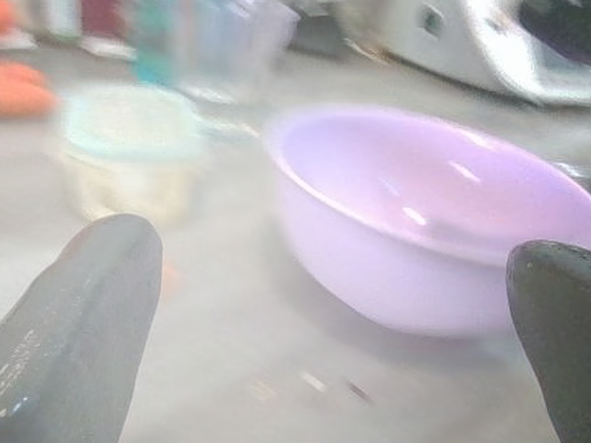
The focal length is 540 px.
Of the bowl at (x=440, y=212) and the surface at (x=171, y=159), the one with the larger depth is the bowl at (x=440, y=212).
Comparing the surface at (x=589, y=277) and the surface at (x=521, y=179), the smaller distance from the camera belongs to the surface at (x=589, y=277).
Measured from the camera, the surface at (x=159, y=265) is 10.1 cm away.
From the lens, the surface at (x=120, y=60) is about 49.1 cm away.
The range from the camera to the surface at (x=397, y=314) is 20.3 cm.
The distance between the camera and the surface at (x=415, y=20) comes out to 69.5 cm.
